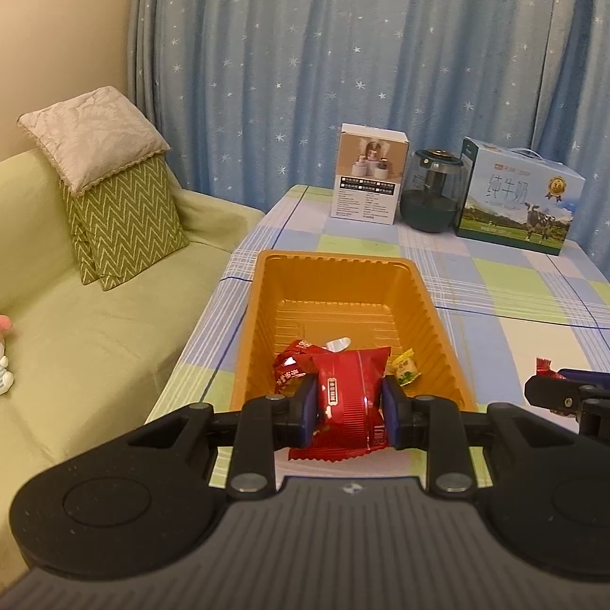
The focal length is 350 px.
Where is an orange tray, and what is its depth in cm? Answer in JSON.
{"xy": [315, 297], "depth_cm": 48.0}
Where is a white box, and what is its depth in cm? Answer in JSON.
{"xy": [372, 155], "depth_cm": 64.0}
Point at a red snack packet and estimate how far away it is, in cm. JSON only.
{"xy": [351, 429], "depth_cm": 13.0}
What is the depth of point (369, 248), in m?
0.627
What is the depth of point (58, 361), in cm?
66.4
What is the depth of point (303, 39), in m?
0.840
